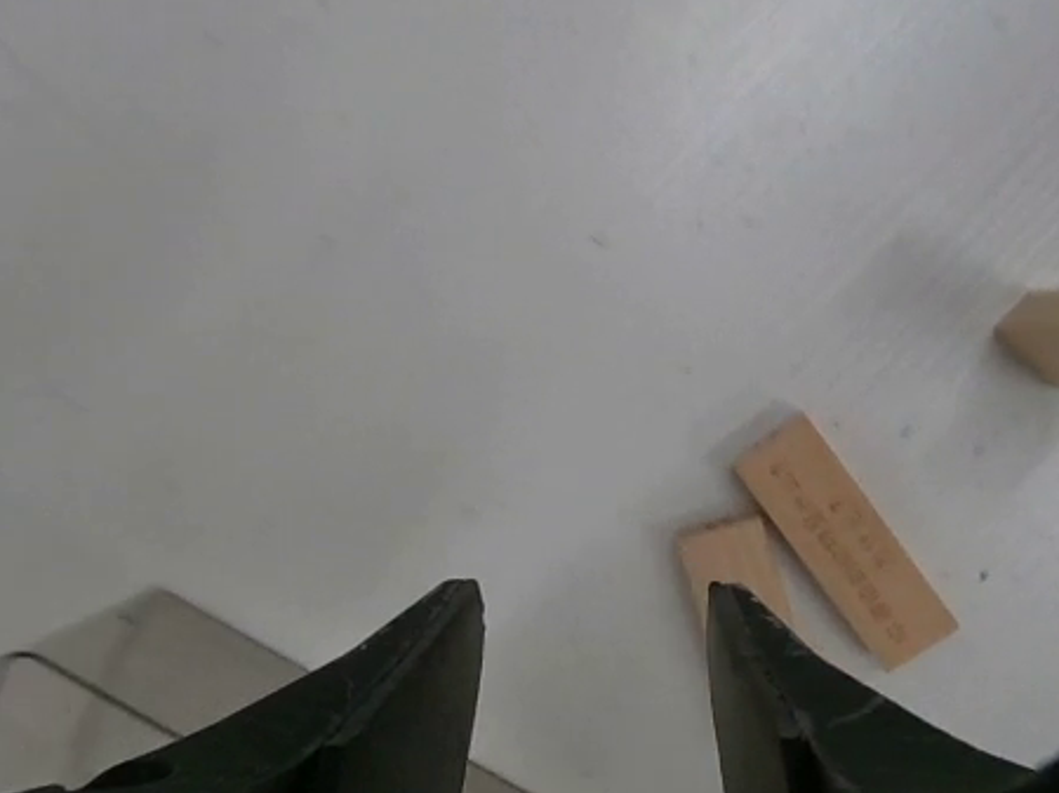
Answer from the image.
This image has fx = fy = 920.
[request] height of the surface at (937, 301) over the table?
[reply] 0 mm
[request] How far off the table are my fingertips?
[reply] 124 mm
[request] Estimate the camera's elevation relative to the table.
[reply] 266 mm
